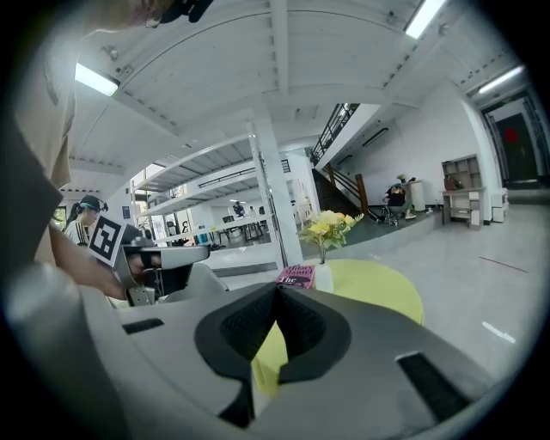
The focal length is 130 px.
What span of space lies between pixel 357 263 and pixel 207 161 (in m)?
1.85

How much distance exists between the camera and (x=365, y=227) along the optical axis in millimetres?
2456

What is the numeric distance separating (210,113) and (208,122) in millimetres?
193

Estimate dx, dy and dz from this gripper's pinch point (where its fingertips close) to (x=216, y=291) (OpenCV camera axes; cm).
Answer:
(-41.2, 48.6, 68.6)

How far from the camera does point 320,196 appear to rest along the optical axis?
141.39 inches

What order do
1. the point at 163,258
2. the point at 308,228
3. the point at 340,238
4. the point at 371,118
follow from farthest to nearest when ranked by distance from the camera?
the point at 371,118
the point at 308,228
the point at 340,238
the point at 163,258

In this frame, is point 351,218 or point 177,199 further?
point 177,199

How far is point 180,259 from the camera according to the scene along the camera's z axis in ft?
0.53

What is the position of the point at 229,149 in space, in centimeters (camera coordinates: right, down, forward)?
(-54.9, -77.4, 136.5)

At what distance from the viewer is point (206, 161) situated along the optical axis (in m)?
1.50

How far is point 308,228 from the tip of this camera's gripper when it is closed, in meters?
0.39

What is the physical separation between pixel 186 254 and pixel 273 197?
5.002 ft

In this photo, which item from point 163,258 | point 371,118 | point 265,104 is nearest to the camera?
point 163,258

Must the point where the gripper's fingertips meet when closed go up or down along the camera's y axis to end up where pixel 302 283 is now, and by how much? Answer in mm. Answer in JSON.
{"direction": "down", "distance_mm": 222}

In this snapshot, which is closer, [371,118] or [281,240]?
[281,240]

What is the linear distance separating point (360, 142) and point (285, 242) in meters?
4.69

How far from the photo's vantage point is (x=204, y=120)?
1.69 metres

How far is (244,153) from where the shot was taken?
1.59 m

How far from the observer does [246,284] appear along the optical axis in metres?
1.63

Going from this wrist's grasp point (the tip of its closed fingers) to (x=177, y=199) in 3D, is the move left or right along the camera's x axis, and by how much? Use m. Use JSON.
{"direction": "left", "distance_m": 1.137}

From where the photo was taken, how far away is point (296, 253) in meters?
1.67

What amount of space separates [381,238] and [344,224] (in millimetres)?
2039

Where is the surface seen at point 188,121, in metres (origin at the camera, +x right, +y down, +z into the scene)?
(-1.525, -1.650, 1.694)

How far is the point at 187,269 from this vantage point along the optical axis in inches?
7.54

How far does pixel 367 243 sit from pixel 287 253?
1307 millimetres

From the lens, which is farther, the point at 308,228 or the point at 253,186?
the point at 253,186

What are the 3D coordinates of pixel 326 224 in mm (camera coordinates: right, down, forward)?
(169, 30, 418)
